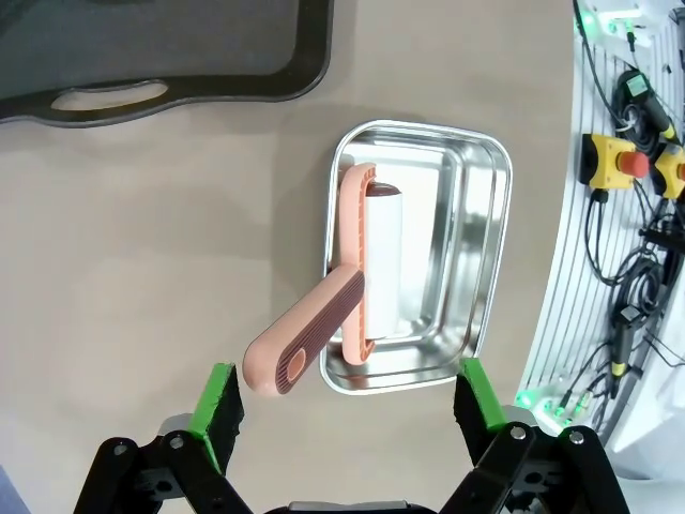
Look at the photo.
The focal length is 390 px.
Q1. What's the range from the camera to the propped-up roller handle @ column 305, row 343? Reply in plain English.
A1. The propped-up roller handle @ column 305, row 343 sits about 16.1 cm away.

Q2. The point at column 535, row 235 — depth? Reply in plain English.
A2. About 33.5 cm from the camera.

Q3. Can you tell me whether the point at column 115, row 402 or the point at column 283, row 486 is closer to the camera? Reply in plain English.
A3. Pretty sure it's the point at column 115, row 402.

Q4. Estimate how far from the lens the point at column 222, row 419 is. Reply in plain English.
A4. Looks like 11.9 cm.

Q5. From where this photo was taken, how far away is the point at column 248, row 125? Reply in plain English.
A5. It's 24.6 cm away.

Q6. Guess how far the point at column 108, row 247 is from the lens. Reply in plain English.
A6. Looks like 24.4 cm.

Q7. How far back from the lens is the point at column 148, row 297? Reply in plain English.
A7. The camera is 26.3 cm from the point at column 148, row 297.

